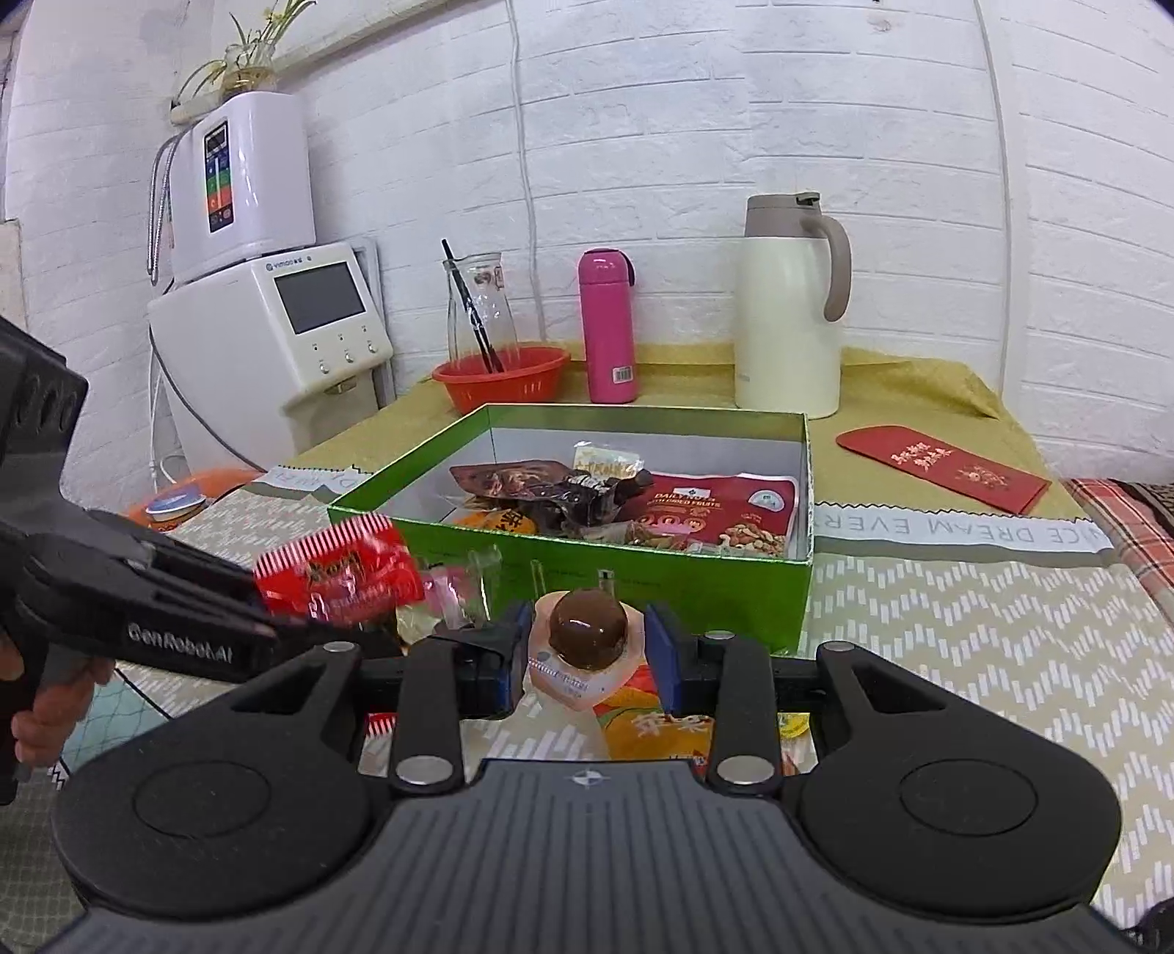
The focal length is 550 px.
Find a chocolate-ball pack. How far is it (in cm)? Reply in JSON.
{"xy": [587, 635], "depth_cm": 14.0}
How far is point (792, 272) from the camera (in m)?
0.534
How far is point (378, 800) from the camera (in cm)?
5.1
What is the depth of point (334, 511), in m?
0.311
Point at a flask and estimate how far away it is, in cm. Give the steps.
Location: (608, 326)
Edge pixels: (582, 326), (633, 325)
Apparent size = √((633 - 582)² + (326 - 325)²) = 51 px
Physical size ≈ 6.4 cm
Depth = focal length × physical size / apparent size = 550 × 6.4 / 51 = 69.0 cm
